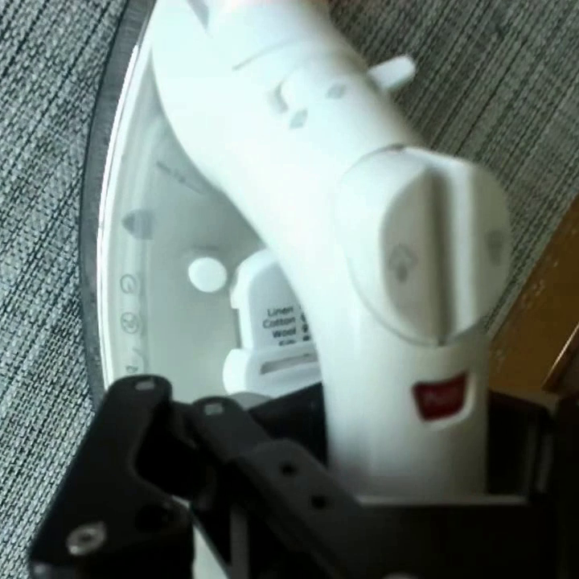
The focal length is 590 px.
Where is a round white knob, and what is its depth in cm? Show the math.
Pixel: (209, 274)
Edges: (188, 274), (227, 274)
Span in the image = 227 - 188 = 39 px
Actual span ≈ 1.2 cm
Depth = focal length · actual span / span in the image = 590 · 1.2 / 39 = 18.2 cm
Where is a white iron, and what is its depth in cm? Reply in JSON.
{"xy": [277, 182], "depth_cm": 12.8}
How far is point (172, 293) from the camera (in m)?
0.174
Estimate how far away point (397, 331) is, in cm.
11.2
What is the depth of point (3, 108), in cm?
18.6
